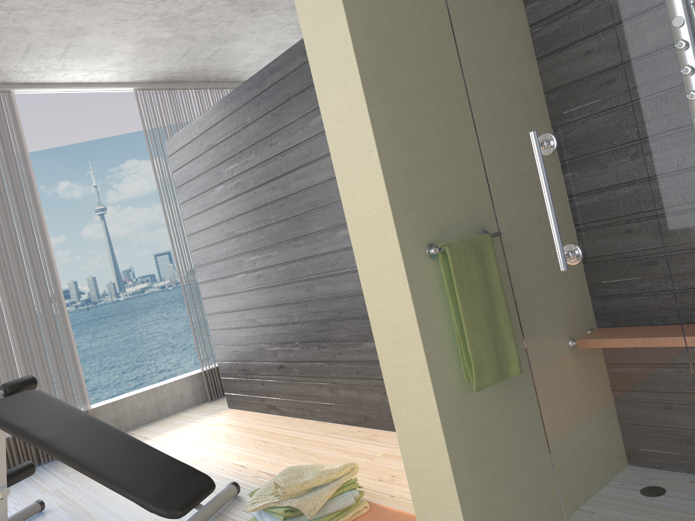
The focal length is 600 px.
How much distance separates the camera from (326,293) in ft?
11.3

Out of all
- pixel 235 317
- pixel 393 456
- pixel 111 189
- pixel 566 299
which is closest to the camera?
pixel 566 299

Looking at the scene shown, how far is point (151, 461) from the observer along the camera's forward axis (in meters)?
2.76

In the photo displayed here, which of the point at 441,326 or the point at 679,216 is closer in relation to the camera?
the point at 679,216

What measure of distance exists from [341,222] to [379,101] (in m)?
1.57

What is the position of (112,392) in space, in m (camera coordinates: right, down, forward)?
(-12.66, 7.11, 32.40)

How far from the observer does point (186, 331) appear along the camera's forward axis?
33.0 metres

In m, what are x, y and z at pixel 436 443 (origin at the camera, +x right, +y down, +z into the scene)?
(0.25, 0.51, 1.68)

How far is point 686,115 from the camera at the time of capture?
1.06 meters

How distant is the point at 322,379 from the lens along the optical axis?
3.64 metres

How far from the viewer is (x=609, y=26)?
3.72ft

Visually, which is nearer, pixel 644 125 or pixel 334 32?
pixel 644 125

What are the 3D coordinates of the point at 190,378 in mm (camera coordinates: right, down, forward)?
(-1339, 1009, 5128)

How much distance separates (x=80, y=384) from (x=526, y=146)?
13.8 feet

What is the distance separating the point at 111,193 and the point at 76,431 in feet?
106

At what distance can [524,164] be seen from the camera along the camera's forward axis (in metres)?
1.33

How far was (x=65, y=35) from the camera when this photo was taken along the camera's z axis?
3.88 meters

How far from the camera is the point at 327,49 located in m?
1.71

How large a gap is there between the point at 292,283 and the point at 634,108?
2.74m

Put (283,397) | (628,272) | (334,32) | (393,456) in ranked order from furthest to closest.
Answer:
(283,397) > (393,456) > (334,32) > (628,272)

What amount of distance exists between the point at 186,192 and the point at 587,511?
3802 millimetres

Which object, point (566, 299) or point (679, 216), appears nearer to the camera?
point (679, 216)

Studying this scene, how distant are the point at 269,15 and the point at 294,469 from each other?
3.21 metres
